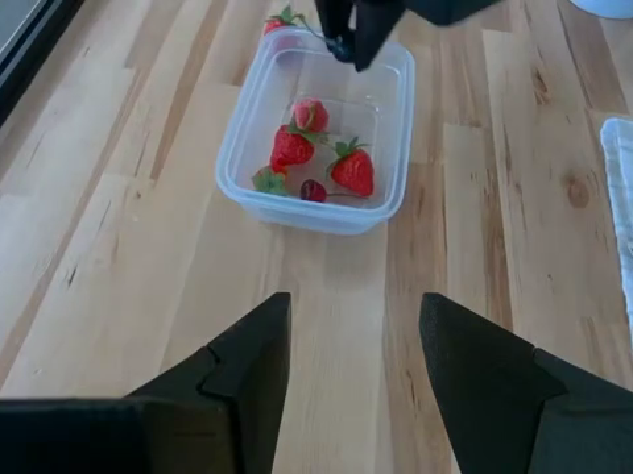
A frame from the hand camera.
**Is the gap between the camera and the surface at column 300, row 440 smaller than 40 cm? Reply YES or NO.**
YES.

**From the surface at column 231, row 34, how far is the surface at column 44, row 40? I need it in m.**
Approximately 0.164 m.

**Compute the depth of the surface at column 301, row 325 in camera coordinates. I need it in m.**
Approximately 0.274 m.

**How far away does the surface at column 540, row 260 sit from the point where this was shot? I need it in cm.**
Approximately 30.4 cm.

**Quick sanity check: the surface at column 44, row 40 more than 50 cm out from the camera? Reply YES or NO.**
NO.

